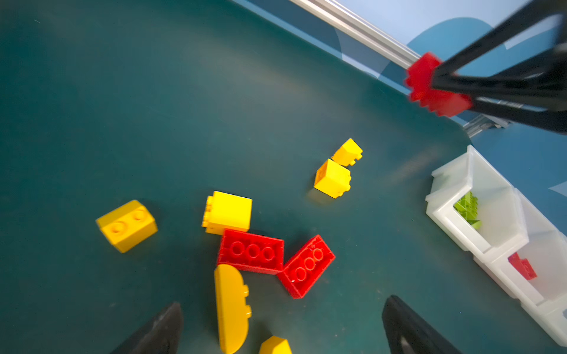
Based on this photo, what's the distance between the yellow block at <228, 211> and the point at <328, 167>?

148 millimeters

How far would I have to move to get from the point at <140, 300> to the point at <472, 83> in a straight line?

284 millimeters

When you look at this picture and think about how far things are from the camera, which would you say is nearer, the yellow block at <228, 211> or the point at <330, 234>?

the yellow block at <228, 211>

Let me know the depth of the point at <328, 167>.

269 millimeters

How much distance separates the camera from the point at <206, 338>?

170 millimeters

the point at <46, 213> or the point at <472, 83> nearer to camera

the point at <472, 83>

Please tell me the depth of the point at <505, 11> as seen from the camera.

428 millimeters

